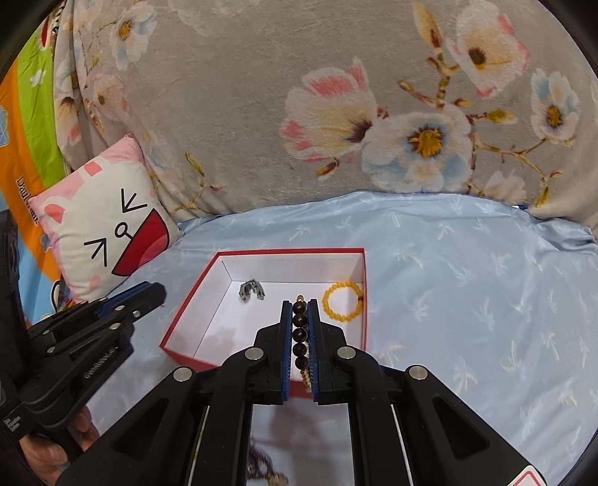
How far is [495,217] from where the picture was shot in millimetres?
340

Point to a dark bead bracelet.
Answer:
(300,329)

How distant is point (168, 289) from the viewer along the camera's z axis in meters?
0.408

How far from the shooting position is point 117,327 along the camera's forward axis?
3.73 inches

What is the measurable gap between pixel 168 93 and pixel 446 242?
602 millimetres

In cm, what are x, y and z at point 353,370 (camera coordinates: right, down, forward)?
(1.7, 3.8, 6.6)

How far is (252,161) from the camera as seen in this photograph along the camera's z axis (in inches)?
17.64

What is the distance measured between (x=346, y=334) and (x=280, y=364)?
221mm

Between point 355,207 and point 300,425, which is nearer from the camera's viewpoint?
point 300,425

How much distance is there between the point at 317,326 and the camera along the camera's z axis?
9.5 cm

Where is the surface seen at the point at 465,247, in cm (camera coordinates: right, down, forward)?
(27.8, -0.6, 31.9)

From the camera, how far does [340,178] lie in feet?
1.474

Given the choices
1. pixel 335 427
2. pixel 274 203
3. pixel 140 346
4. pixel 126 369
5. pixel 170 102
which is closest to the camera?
pixel 335 427

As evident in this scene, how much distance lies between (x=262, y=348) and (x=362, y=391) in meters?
0.042

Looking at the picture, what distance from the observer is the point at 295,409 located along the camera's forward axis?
0.684ft

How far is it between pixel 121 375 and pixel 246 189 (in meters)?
0.459

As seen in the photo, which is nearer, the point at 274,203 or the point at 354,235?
the point at 354,235

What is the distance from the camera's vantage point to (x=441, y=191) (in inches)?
16.20
